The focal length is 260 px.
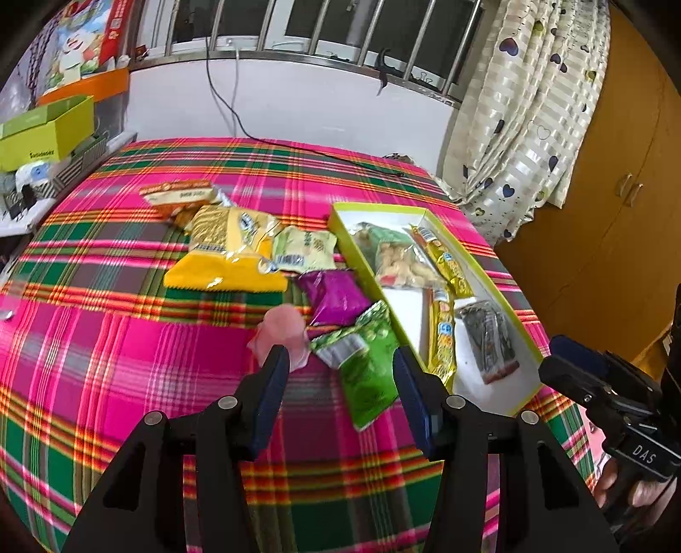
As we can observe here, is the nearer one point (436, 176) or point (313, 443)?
point (313, 443)

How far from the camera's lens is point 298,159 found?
0.460 m

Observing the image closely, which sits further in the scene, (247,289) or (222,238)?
(247,289)

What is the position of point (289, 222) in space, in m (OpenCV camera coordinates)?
(-0.060, -0.077, 0.309)

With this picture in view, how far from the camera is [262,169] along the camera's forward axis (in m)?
0.401

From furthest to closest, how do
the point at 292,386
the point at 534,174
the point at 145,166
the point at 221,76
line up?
the point at 534,174
the point at 221,76
the point at 145,166
the point at 292,386

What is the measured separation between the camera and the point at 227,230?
0.635 feet

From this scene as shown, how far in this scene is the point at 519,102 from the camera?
497mm

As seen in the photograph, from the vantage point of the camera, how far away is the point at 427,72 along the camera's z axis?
1.938 ft

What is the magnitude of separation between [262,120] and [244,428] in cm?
76.8

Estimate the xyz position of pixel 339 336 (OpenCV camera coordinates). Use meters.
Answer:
(0.000, 0.036, 0.182)

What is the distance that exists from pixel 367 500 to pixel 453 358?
0.131 m

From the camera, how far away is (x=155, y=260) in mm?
219

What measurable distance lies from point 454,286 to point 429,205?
242 mm

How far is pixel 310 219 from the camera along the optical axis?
32.4 cm

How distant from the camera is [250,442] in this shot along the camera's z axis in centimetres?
6.6

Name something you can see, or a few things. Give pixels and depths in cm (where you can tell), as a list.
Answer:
- purple packet [336, 294]: 20.7 cm
- heart-print curtain [519, 128]: 56.3 cm
- dark packet [490, 336]: 22.5 cm
- wooden cabinet [617, 192]
- yellow bag [230, 255]: 19.2 cm
- black cable [332, 153]

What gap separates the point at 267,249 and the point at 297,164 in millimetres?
277
